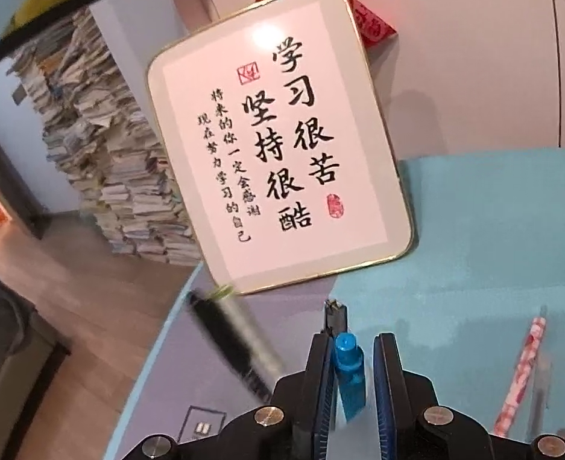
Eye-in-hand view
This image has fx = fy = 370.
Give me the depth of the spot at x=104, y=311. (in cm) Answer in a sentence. The spot at x=104, y=311 is at a depth of 143.5 centimetres.
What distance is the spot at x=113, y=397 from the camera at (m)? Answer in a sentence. From the lens, the spot at x=113, y=397 is about 1.064 metres away.
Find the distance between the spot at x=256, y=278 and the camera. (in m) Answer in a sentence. Relative to the camera, the spot at x=256, y=278 sits at a depth of 0.341 metres.
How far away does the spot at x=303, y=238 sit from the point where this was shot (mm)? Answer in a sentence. From where the picture was taken, the spot at x=303, y=238 is about 317 millimetres away.
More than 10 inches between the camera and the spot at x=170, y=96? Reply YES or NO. YES
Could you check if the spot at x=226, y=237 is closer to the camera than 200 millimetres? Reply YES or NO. NO
